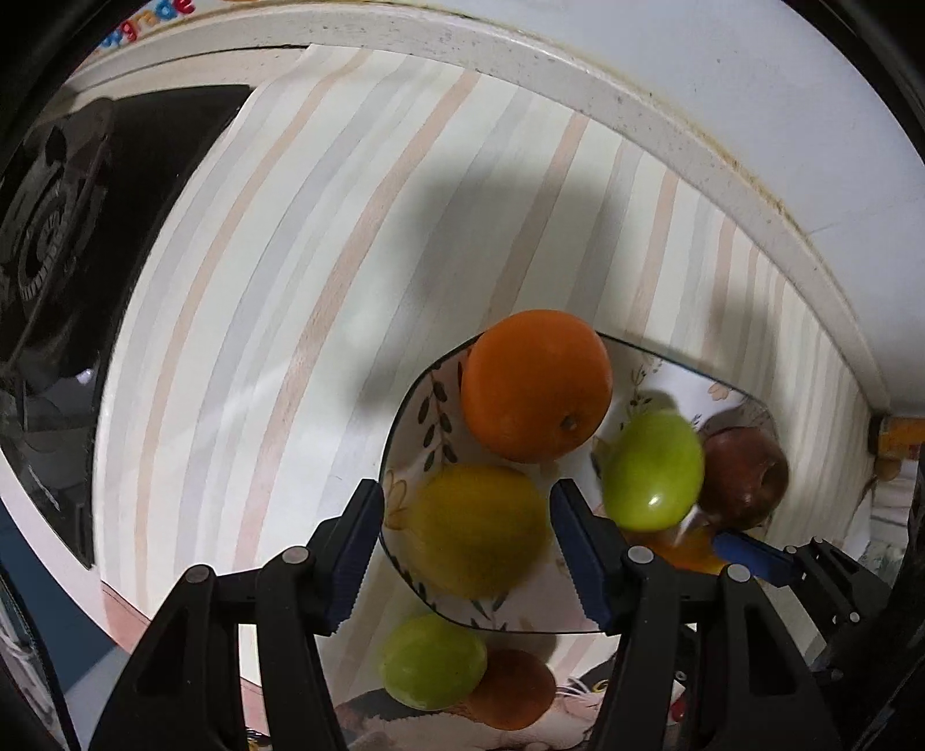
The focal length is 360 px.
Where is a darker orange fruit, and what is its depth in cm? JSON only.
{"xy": [537, 379], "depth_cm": 11.6}
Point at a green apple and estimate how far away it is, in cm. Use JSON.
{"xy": [653, 470], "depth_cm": 13.5}
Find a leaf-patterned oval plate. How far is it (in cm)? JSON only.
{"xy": [428, 437], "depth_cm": 15.7}
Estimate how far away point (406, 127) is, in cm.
16.8
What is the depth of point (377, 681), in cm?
17.1
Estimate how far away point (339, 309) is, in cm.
16.7
